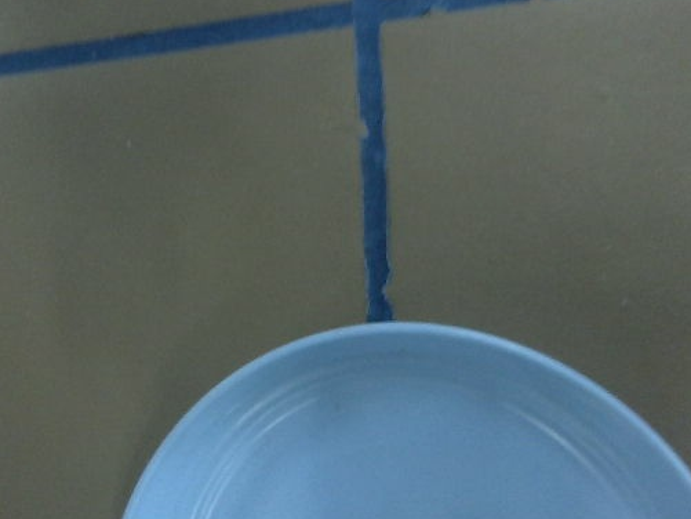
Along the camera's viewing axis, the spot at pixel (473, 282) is 22.5 centimeters out.
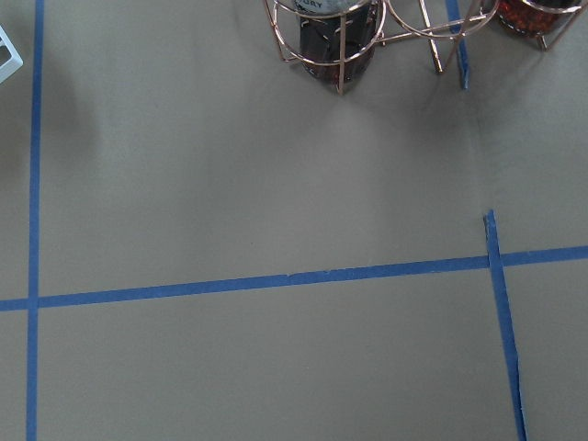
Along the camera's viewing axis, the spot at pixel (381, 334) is 34.3 centimeters out.
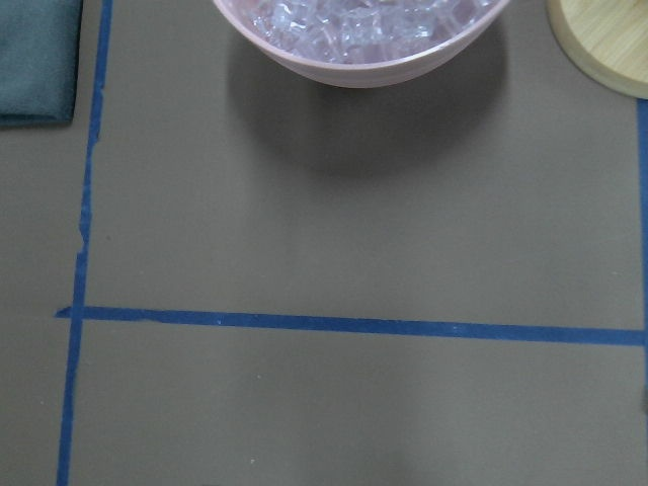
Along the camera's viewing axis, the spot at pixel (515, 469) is 28.5 centimeters out.
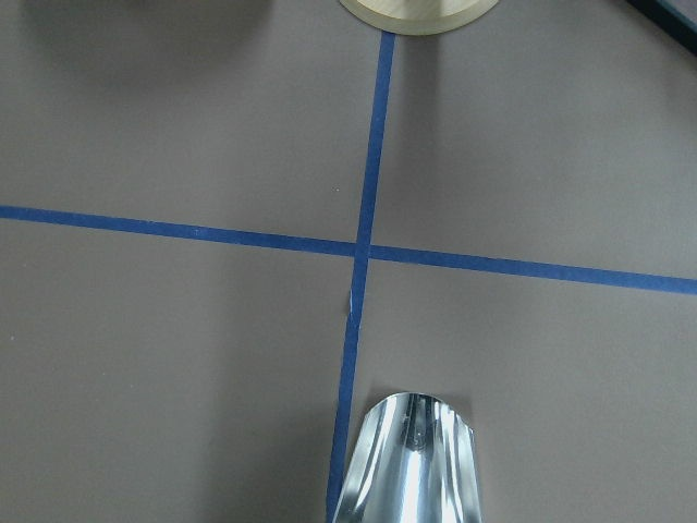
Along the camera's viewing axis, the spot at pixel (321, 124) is 37.2 centimeters out.
